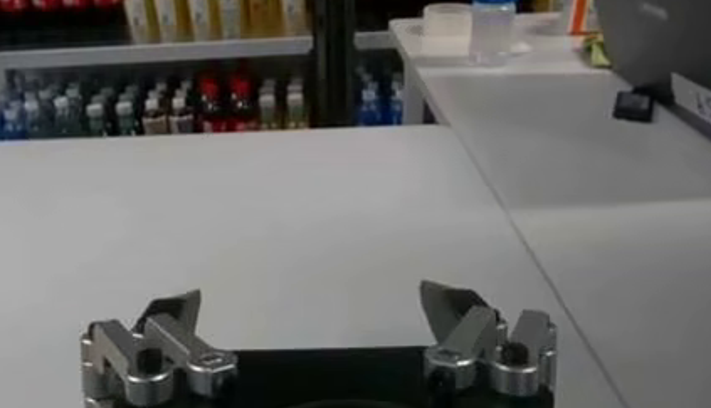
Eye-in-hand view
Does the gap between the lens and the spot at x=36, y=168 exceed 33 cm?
Yes.

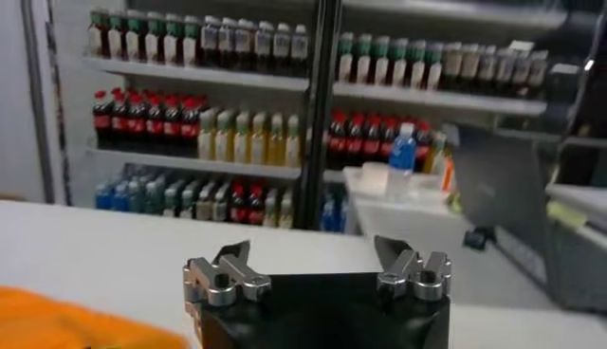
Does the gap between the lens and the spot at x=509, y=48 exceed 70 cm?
Yes.

